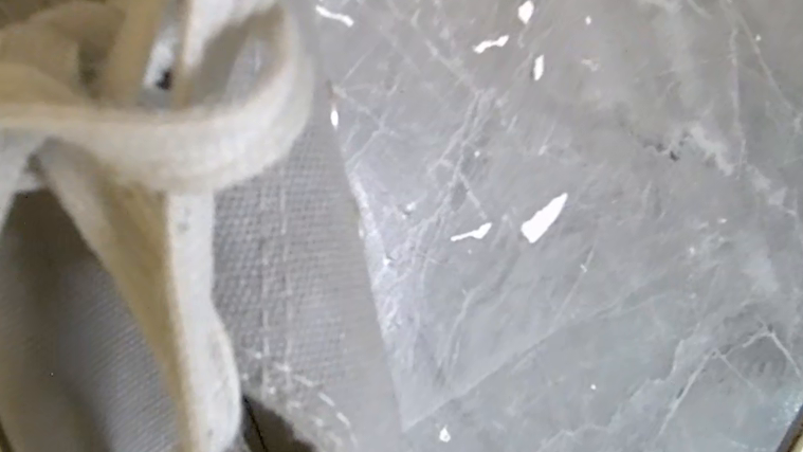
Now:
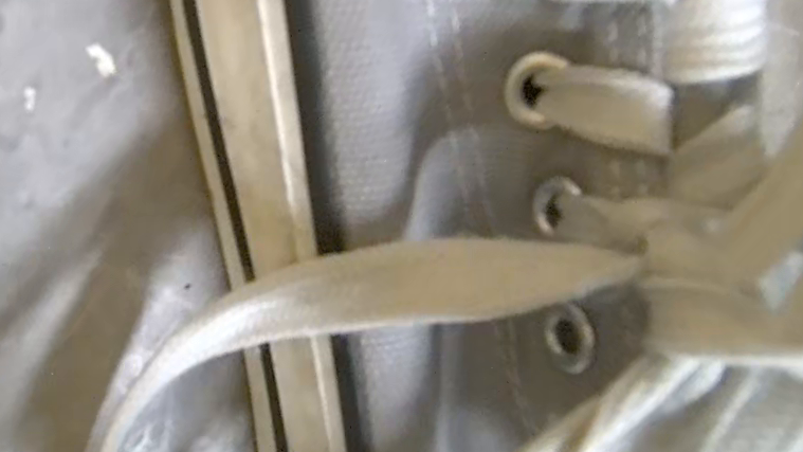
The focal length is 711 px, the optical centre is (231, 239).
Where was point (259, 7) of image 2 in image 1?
out of view
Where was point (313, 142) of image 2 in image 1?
out of view
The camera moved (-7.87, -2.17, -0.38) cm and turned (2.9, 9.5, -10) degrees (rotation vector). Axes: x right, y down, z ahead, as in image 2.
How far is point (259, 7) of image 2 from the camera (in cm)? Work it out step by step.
Same point in image 1: out of view, so can't triangulate
Estimated depth ~ 8.5 cm
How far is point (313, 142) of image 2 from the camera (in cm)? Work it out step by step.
Same point in image 1: out of view, so can't triangulate
Estimated depth ~ 8.8 cm
